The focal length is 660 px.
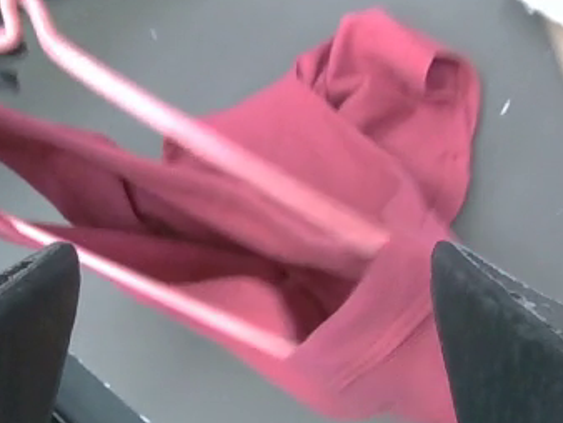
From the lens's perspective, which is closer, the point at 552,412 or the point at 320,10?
the point at 552,412

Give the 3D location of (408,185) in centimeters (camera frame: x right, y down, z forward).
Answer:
(7.9, -1.6, 40.7)

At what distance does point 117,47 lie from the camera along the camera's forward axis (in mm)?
525

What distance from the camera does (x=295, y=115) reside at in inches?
16.74

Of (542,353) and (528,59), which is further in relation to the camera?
(528,59)

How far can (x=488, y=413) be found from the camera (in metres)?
0.115

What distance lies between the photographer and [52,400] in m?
0.132

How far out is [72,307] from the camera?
0.145 metres

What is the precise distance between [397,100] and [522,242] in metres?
0.118

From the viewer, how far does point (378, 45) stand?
433mm

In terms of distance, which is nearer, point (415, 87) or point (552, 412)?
point (552, 412)

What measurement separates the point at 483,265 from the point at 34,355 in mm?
86

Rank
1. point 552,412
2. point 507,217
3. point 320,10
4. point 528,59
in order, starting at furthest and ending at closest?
point 320,10
point 528,59
point 507,217
point 552,412

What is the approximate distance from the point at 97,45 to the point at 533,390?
500 millimetres

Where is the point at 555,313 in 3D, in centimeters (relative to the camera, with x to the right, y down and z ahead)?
(4.3, 1.6, 10.4)

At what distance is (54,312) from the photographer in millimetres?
130

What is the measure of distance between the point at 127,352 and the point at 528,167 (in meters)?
0.289

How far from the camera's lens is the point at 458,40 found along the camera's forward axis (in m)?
0.459

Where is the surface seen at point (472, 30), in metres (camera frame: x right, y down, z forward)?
(0.136, -0.129, 0.459)

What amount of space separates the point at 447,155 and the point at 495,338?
1.046ft

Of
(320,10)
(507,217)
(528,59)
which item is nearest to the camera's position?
(507,217)

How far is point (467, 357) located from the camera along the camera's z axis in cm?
12.6

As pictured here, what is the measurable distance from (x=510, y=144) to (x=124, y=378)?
0.296 metres
